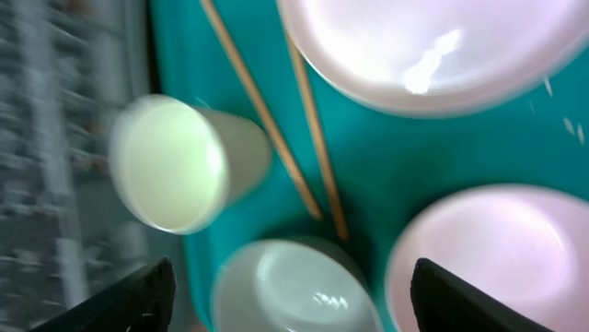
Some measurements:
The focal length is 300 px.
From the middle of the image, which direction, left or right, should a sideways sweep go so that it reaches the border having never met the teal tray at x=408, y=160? left
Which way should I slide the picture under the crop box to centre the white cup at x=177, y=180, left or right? right
